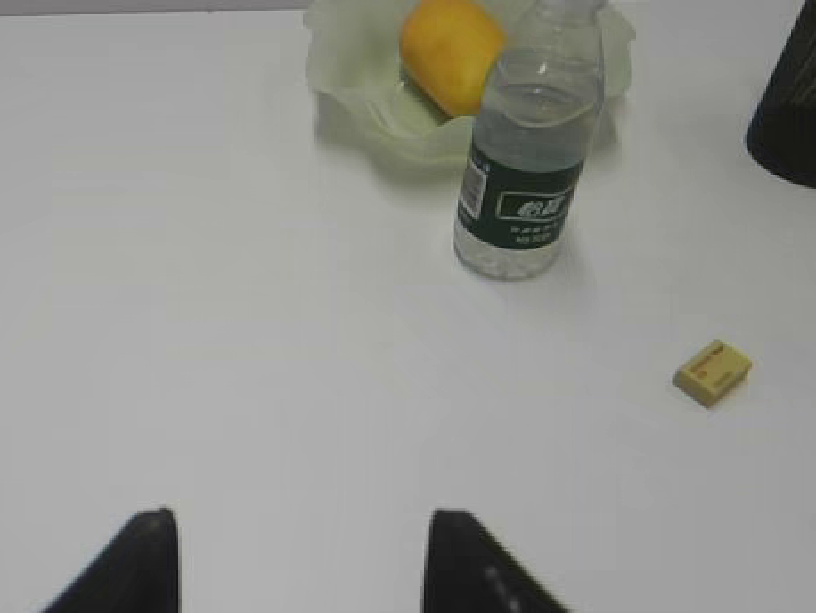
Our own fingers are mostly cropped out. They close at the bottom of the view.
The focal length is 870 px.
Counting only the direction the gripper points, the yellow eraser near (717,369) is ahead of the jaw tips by 11.8 inches.
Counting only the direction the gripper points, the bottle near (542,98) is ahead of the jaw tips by 12.8 inches.
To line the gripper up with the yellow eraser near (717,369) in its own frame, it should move 8.2 inches to the right and 3.6 inches down.
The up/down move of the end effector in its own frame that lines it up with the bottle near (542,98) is 1.3 inches up.
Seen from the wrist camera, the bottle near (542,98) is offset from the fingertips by 4.6 inches to the right.
